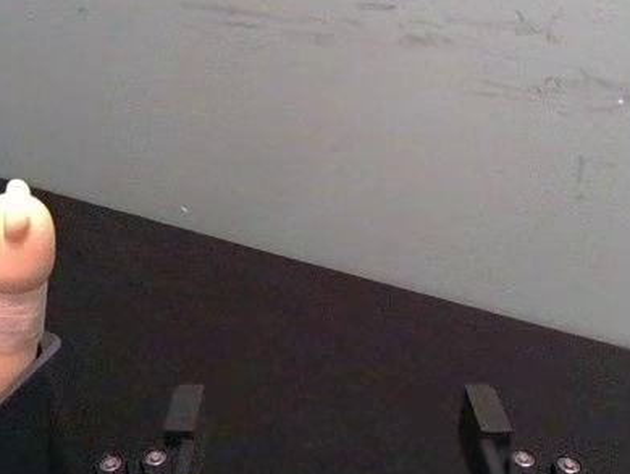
[request] Distance of point (115, 414) relative to point (323, 86)?
A: 5.3 inches
B: 8.9 inches
[reply] B
[request] What's the depth to point (470, 224)?
A: 10.9 inches
B: 16.3 inches
[reply] B
[request] Estimate depth: point (46, 4).
A: 8.4 inches
B: 4.2 inches
C: 16.7 inches
[reply] C
[request] Need depth of point (71, 165) from the camera.
A: 4.6 inches
B: 18.8 inches
C: 9.3 inches
D: 38.2 inches
[reply] B
[request] Where along the depth axis is point (349, 224), counting from the camera?
A: 43.2 inches
B: 68.5 inches
C: 17.2 inches
D: 27.3 inches
[reply] C
[request] How far is point (470, 224) away from point (105, 423)?
A: 56.7 inches
B: 9.7 inches
C: 17.5 inches
D: 31.5 inches
[reply] B
